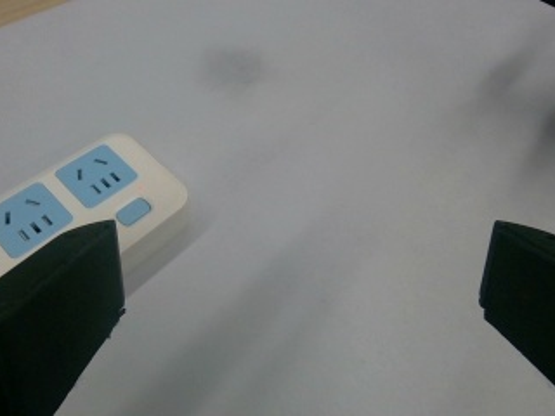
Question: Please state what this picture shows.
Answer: The picture shows part of a white power strip with blue sockets on a pale grey surface, with two dark gripper fingers at the lower left and right edges.

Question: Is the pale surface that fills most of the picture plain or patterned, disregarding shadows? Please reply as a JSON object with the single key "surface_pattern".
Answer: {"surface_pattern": "plain"}

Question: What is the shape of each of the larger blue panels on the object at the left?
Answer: Each of the larger blue panels is roughly square.

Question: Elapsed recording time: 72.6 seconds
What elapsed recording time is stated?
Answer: The stated elapsed recording time is 72.6 seconds.

Question: Say the depth of the spot at x=7, y=149. In inches, please. No need to be exact.
Answer: 10 inches.

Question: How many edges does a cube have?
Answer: Twelve edges

Question: Quick one: depth of the spot at x=540, y=42, in inches? No need to be exact.
Answer: 17 inches.

